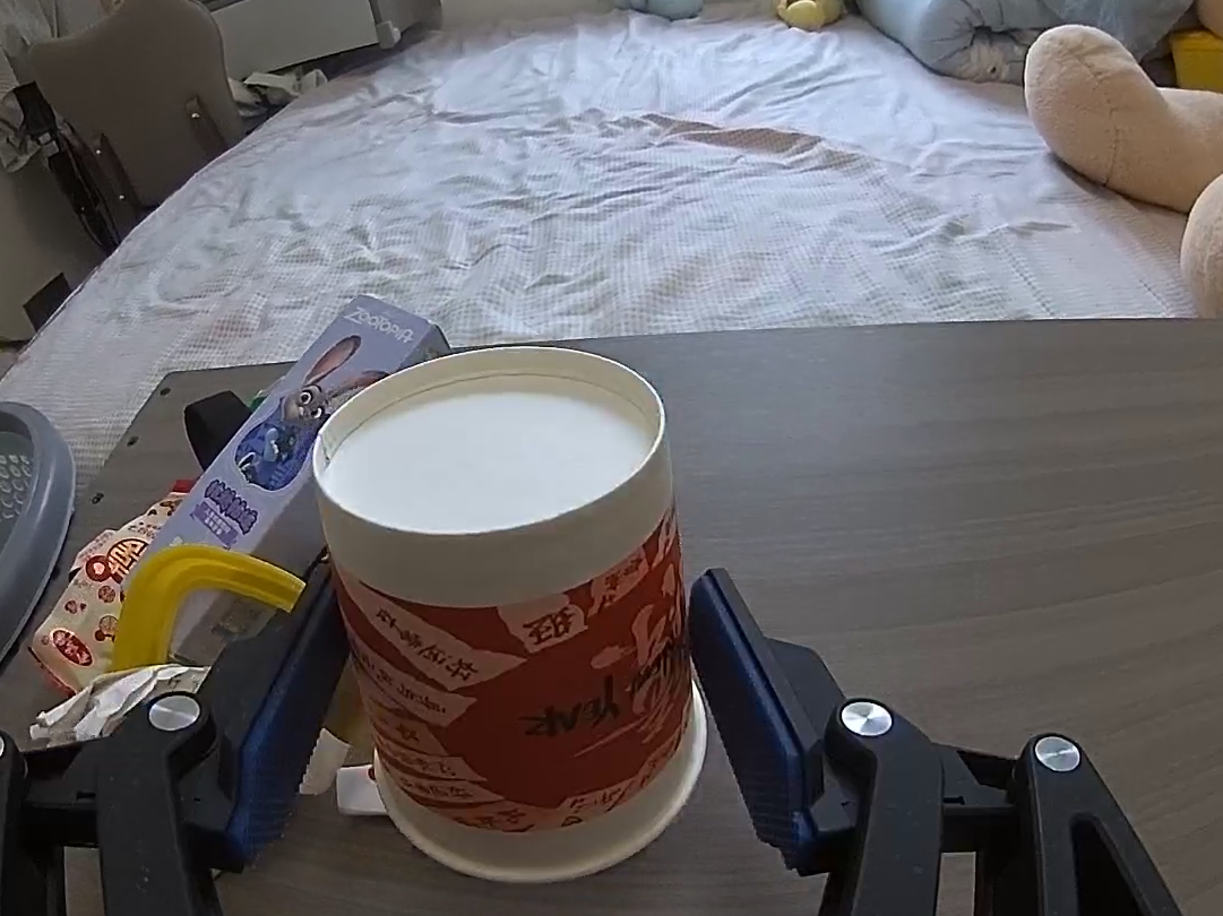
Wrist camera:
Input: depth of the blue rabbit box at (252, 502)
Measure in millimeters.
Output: Maybe 225 mm.
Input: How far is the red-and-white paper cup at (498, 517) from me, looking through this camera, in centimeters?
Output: About 8.4 cm from the camera.
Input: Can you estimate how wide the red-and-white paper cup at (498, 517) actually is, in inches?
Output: roughly 2.0 in
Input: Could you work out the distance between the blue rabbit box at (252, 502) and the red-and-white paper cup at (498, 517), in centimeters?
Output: Looks like 16.9 cm.
